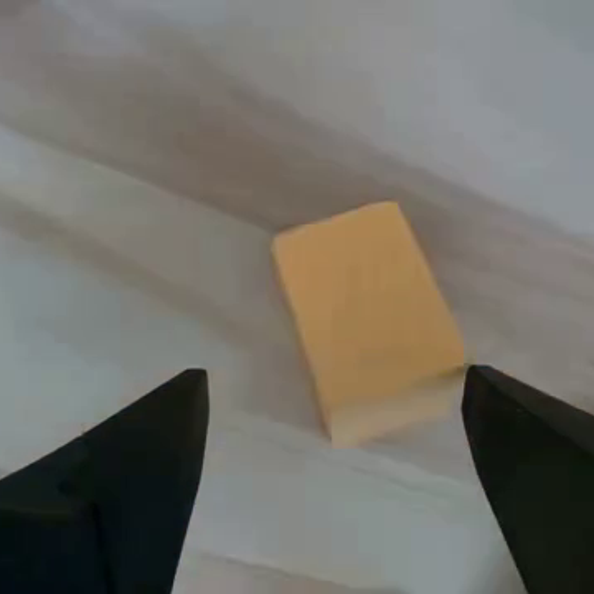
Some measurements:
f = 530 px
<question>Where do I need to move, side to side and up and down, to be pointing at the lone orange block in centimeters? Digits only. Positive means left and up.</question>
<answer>-0.7, 1.3</answer>
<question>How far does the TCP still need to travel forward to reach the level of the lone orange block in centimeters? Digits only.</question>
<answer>1.0</answer>
